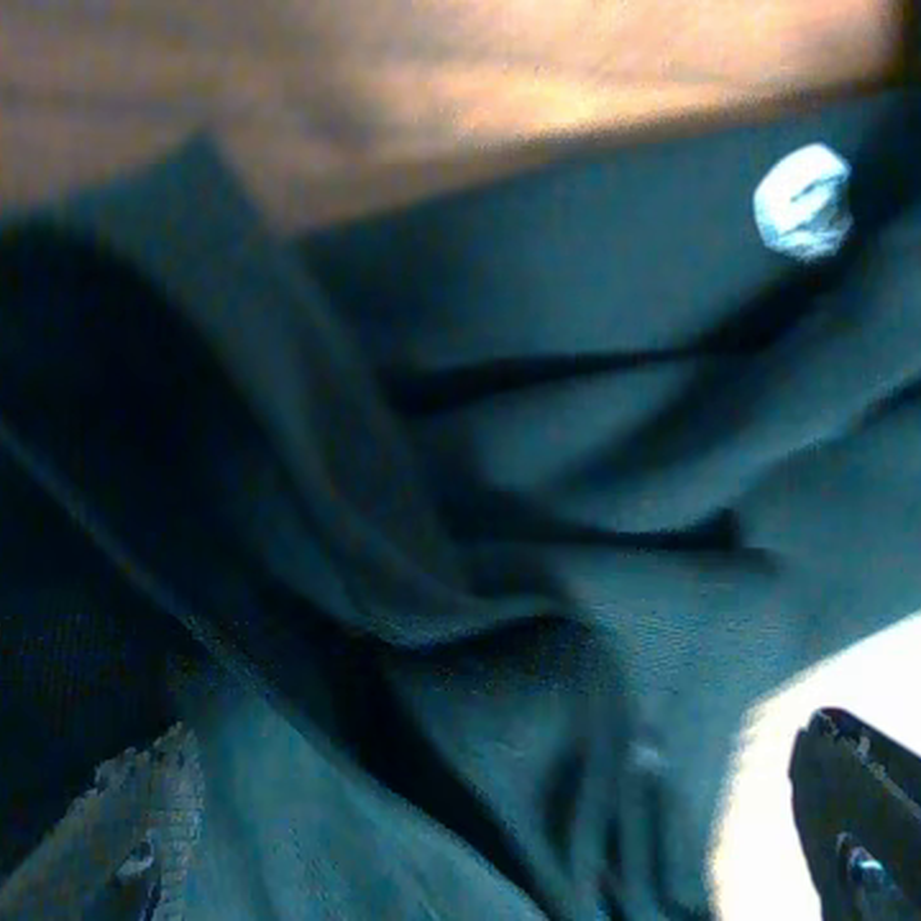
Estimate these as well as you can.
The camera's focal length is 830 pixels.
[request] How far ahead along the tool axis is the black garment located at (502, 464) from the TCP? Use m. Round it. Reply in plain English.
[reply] Ignoring sideways offset, the black garment located at (502, 464) is ahead of the fingertips along the gripper's axis by 0.06 m.
